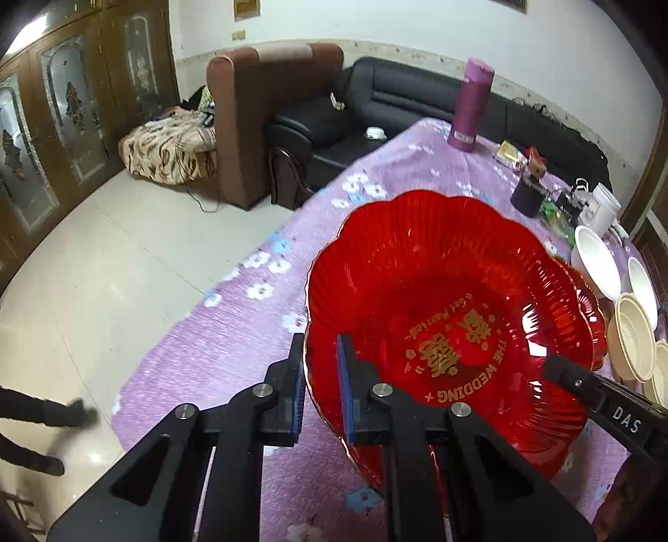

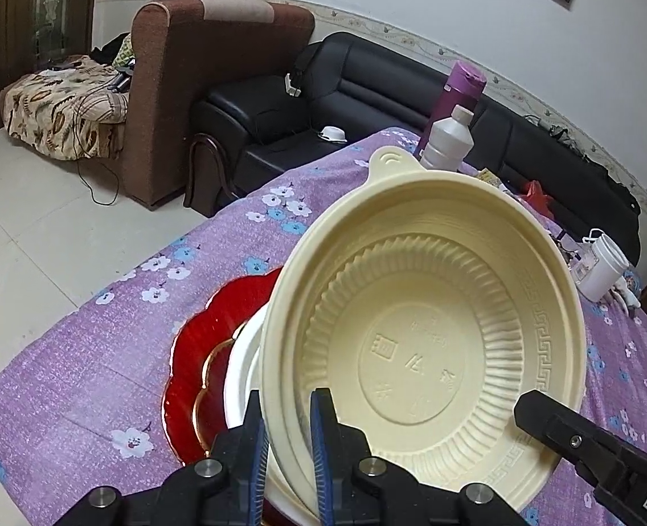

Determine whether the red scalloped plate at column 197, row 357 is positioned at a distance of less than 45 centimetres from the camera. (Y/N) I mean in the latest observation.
Y

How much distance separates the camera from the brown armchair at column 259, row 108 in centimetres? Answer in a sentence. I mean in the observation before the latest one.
The brown armchair at column 259, row 108 has a depth from the camera of 107.1 centimetres.

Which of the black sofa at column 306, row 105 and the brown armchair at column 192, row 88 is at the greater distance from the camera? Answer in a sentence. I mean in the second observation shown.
Comparing how far the black sofa at column 306, row 105 and the brown armchair at column 192, row 88 are from the camera, the farther is the black sofa.

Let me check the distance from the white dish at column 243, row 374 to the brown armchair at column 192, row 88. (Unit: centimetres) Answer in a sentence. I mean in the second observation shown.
The white dish at column 243, row 374 and the brown armchair at column 192, row 88 sit about 138.2 centimetres from each other.

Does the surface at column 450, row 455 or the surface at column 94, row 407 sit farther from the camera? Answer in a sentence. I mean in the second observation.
Of the surface at column 450, row 455 and the surface at column 94, row 407, the more distant from the viewpoint is the surface at column 94, row 407.

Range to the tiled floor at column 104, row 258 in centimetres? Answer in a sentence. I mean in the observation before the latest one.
By my estimate, the tiled floor at column 104, row 258 is 124.8 centimetres from the camera.

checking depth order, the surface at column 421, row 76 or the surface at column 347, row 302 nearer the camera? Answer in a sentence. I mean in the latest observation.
Measured from the camera, the closer of the surface at column 421, row 76 and the surface at column 347, row 302 is the surface at column 347, row 302.

